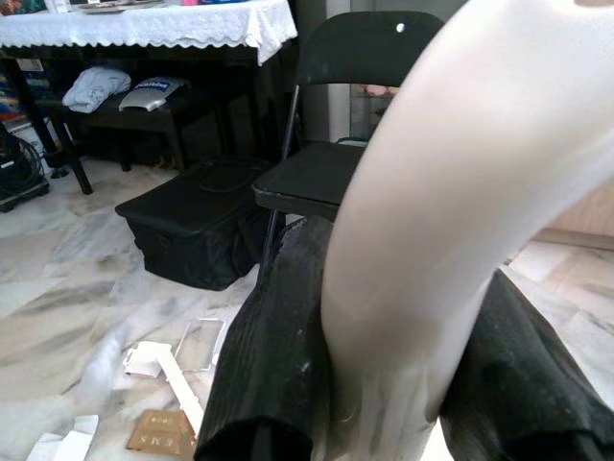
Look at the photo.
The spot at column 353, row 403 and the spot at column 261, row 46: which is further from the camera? the spot at column 261, row 46
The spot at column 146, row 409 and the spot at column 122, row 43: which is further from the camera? the spot at column 122, row 43
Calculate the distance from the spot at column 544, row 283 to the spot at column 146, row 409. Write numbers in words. one hundred nine centimetres
